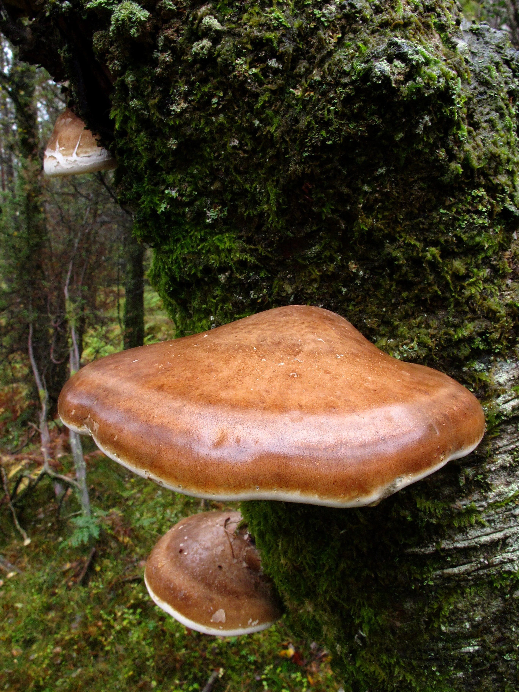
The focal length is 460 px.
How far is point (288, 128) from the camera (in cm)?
21.3
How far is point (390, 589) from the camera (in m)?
0.21
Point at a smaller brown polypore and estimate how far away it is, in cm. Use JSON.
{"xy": [212, 577], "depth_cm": 31.0}
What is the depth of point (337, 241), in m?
0.23
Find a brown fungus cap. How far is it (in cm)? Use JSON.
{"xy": [273, 412], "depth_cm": 15.8}
